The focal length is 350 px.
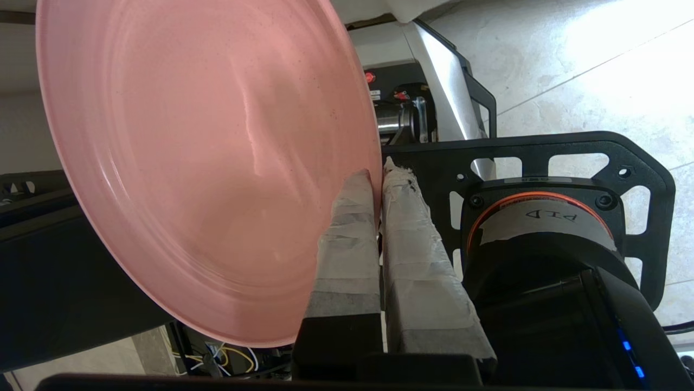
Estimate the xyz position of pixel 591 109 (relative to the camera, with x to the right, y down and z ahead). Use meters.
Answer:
(0.598, -0.216, 0.854)

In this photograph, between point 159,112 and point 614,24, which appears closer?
point 159,112

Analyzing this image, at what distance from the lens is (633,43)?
778 millimetres

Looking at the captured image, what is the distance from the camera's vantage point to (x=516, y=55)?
34.48 inches

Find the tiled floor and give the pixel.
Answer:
[585, 70]

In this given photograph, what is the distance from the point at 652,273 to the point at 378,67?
2.247 ft

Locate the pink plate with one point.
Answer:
[206, 157]

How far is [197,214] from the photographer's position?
203 millimetres

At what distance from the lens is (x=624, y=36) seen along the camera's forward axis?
2.555 feet

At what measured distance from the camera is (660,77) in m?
0.779

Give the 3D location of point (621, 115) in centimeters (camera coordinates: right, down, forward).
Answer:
(65.7, -19.8, 83.4)

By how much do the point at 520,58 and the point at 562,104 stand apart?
0.158 metres

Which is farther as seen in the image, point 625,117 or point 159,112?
point 625,117

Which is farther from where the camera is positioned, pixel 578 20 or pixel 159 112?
pixel 578 20

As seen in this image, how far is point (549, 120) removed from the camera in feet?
2.952

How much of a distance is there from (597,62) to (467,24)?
31.9 cm

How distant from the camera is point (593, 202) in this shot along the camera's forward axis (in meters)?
0.250

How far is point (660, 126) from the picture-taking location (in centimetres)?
81.2

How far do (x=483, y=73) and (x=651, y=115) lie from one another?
39.4 centimetres
